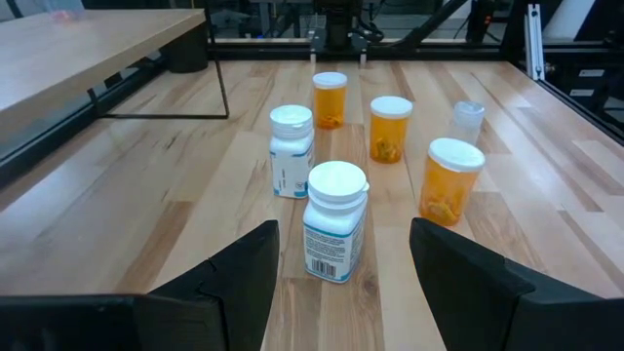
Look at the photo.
1. Depth order question: does pixel (253, 302) come after pixel (121, 249) going away from the camera? Format: JSON
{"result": false}
2. What is the distance between the camera and pixel (156, 168) (m)? Format: JSON
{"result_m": 0.373}
3. I'd like the distance from the camera to pixel (263, 24). Use m. Format: JSON
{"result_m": 2.557}
4. Is pixel (317, 77) nearer to the camera than pixel (403, 41), or the other way round? Format: JSON
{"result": "pixel (317, 77)"}
